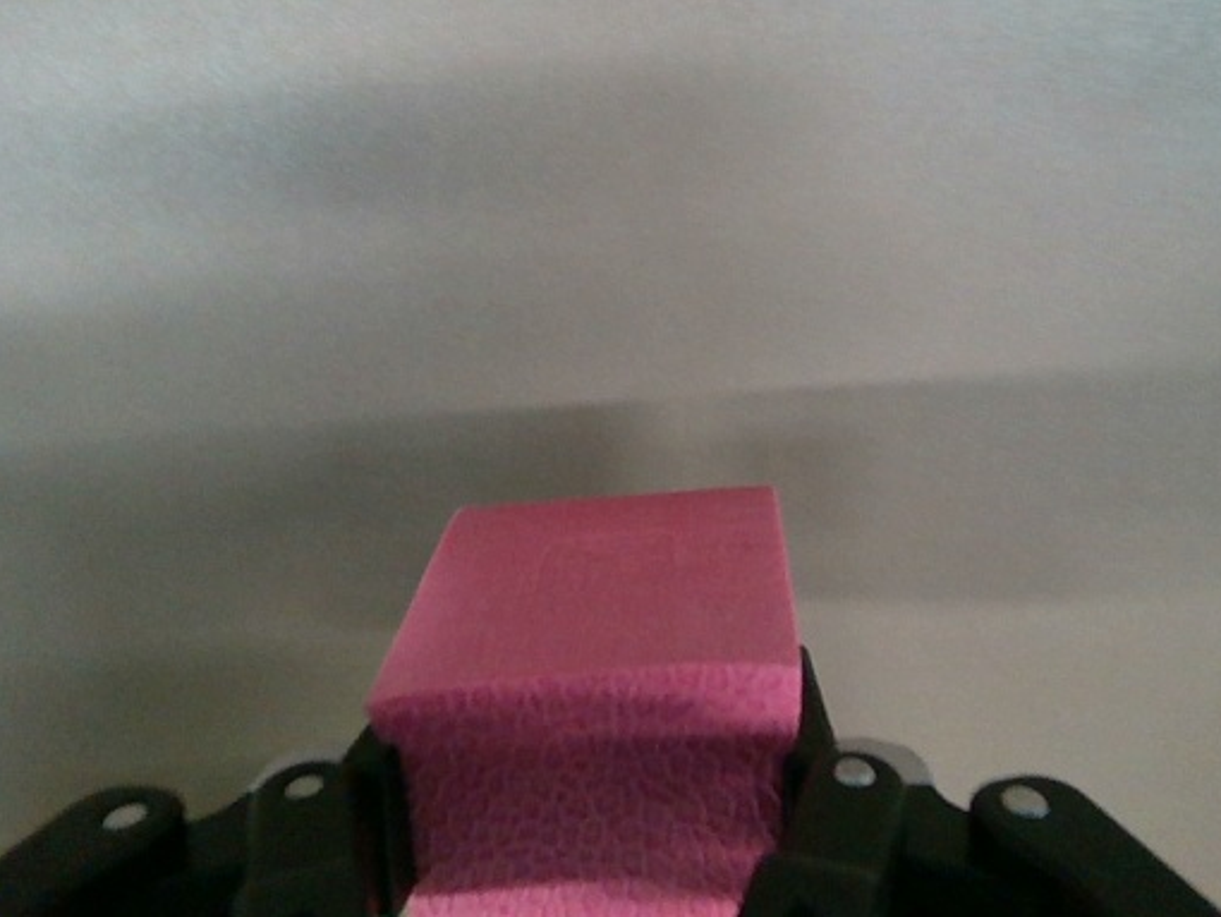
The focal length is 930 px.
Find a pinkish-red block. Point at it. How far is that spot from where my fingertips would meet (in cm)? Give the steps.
Where the fingertips would meet: pixel (612, 683), depth ≈ 16.4 cm
Pinkish-red block: pixel (585, 700), depth ≈ 11.6 cm
Ahead = object depth - fingertip depth = 11.6 - 16.4 = -4.8 cm
Right of the fingertips ≈ 0.0 cm
Down from the fingertips ≈ -1.5 cm
Total distance = √(ahead² + right² + down²) = √((-4.8)² + 0.0² + (-1.5)²) = 5.0 cm
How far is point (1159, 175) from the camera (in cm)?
21.4
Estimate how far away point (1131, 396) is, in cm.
23.0
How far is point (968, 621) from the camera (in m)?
0.254
